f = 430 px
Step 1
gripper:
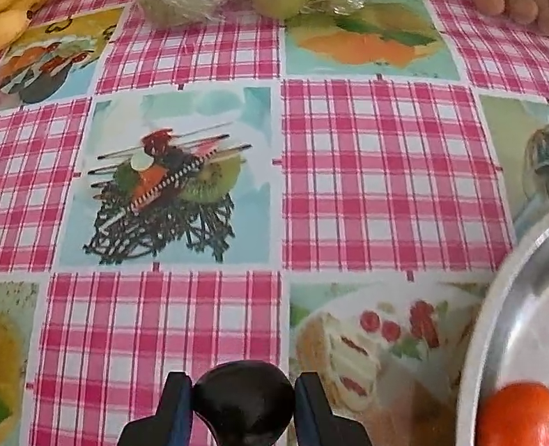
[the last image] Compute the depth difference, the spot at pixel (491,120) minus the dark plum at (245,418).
5.2 in.
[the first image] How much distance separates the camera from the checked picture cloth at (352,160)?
8.7 in.
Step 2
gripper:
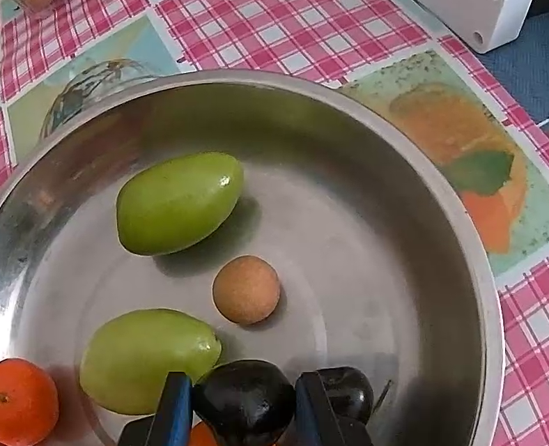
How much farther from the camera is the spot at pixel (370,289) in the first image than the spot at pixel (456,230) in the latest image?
2.2 in.
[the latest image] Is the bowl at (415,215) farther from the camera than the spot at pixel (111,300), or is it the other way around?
The spot at pixel (111,300).
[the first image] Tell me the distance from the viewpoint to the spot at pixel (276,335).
7.2 in.
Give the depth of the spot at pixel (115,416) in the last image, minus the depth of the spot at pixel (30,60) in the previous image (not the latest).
-5.2 in.
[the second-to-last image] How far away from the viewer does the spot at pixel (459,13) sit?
11.4 in.
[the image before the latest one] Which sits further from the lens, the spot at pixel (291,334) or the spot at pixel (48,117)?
The spot at pixel (48,117).
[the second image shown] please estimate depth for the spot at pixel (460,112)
7.2 in.
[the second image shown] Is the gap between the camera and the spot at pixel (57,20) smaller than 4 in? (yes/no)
No.
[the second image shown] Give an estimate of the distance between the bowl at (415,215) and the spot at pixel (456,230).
0.7 in.
